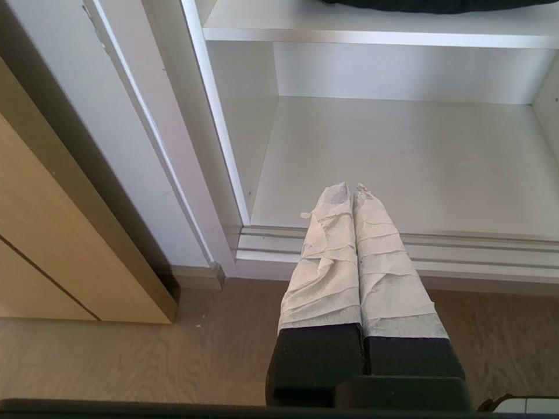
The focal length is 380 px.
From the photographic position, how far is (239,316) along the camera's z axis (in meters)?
0.82

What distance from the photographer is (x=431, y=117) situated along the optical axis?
1.07m

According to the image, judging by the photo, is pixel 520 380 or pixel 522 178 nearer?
pixel 520 380

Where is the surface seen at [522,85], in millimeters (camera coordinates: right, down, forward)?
(697, -358, 1033)

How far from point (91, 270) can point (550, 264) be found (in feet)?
2.90

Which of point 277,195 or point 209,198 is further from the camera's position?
point 277,195

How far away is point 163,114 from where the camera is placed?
0.50m

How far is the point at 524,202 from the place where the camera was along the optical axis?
84.9 centimetres

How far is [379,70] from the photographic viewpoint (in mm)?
1065

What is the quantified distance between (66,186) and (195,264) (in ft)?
1.24

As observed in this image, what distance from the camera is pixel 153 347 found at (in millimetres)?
795

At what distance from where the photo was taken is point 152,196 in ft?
2.06

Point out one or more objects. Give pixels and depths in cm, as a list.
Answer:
- tan wooden panel (9,221): 53.3 cm
- wood floor (84,350): 80.6 cm

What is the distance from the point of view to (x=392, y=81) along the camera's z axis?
1.09 meters

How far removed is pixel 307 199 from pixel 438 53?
21.42 inches

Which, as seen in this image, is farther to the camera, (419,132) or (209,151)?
(419,132)

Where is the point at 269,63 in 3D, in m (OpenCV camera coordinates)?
(-0.024, -0.384, 1.008)

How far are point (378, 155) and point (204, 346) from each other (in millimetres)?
622
